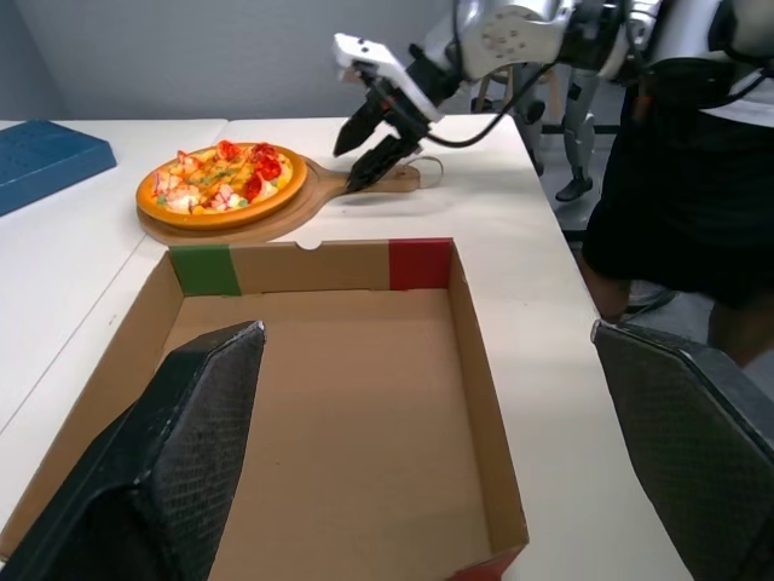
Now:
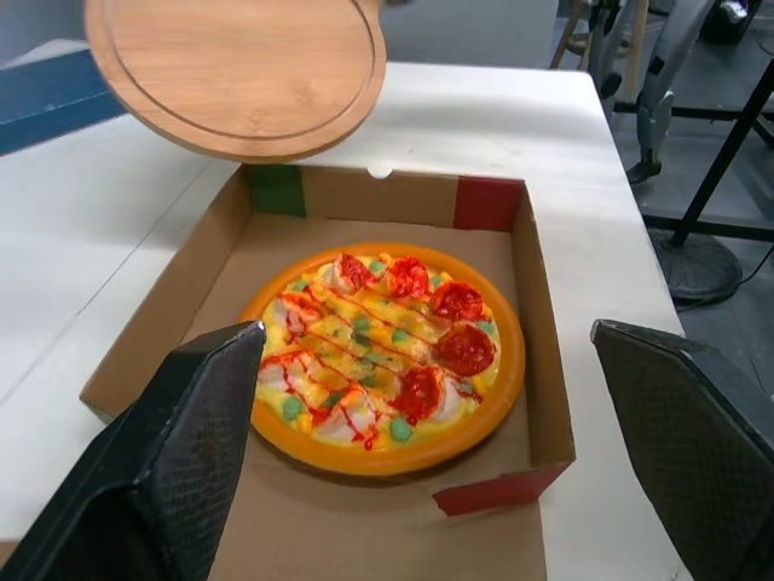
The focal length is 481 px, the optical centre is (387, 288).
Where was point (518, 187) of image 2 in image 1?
[447, 245]
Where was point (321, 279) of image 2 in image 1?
hidden
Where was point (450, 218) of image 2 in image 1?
[386, 280]
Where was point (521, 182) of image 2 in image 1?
[450, 240]
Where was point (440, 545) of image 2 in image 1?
out of view
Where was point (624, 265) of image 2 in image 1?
[559, 307]
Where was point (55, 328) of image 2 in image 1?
out of view
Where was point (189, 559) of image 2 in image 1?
on the gripper
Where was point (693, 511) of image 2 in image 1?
on the gripper
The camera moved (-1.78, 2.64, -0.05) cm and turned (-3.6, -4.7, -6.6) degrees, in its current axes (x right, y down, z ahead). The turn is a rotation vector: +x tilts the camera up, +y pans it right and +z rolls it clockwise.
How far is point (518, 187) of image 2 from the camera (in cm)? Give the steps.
In image 1: (447, 245)
Lens distortion: small
Corrected for the turn = (447, 245) rotated by (3.6, 4.7, 6.6) degrees = (495, 223)
Disparity in y = 223 - 187 = 36 px
Pixels from centre = 223 - 288 = -65 px
Depth = (focal length × move down - pixels from centre × move ahead) / disparity = (481 × 2.64 - (-65) × (-0.05)) / 36 = (1269.84 - 3.25) / 36 = 1266.59 / 36 = 35.2 cm
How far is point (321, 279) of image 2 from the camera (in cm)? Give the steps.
In image 1: hidden, so can't triangulate
Depth ≈ 30.7 cm
